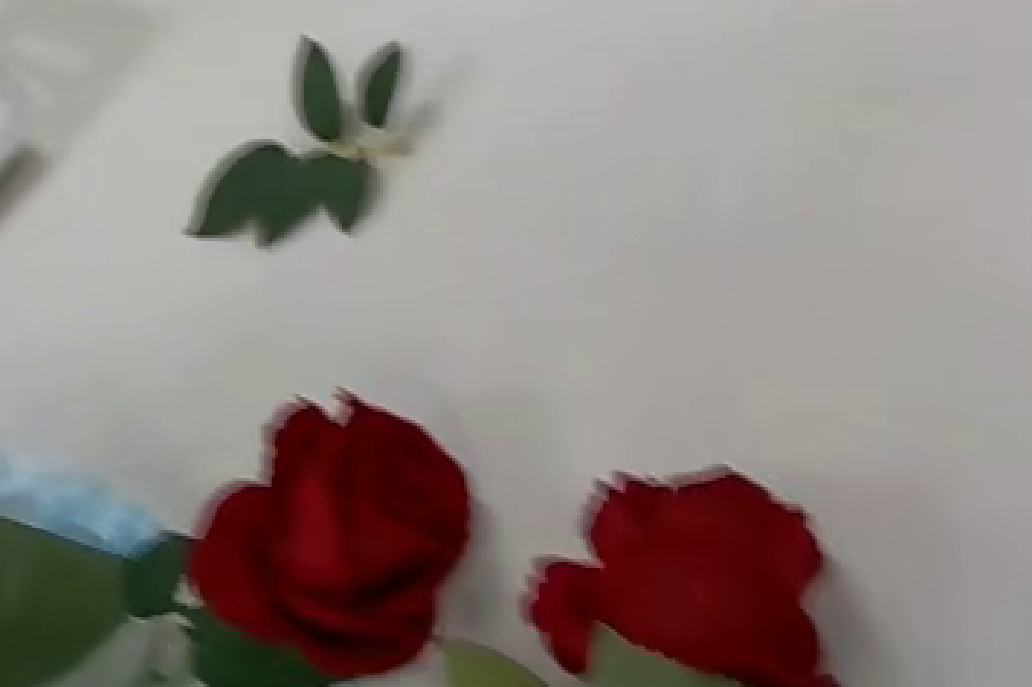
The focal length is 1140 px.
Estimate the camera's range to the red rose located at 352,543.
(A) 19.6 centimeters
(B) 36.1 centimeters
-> (B) 36.1 centimeters
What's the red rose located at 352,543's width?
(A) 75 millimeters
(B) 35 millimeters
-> (A) 75 millimeters
